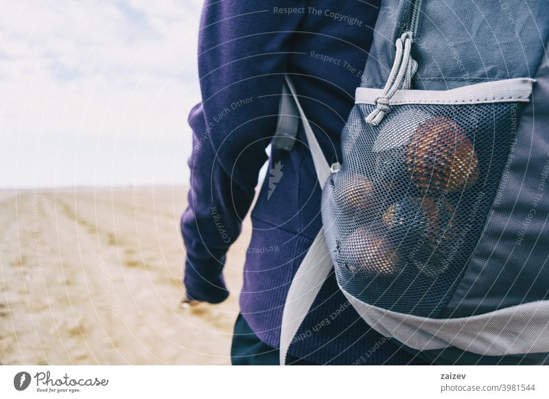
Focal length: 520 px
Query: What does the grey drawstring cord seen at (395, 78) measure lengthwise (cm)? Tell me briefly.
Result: It measures roughly 9.9 cm.
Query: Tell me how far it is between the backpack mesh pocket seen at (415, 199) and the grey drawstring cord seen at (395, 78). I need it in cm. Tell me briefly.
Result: roughly 12.3 cm
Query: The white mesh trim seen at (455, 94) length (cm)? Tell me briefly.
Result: Somewhere around 16.3 cm.
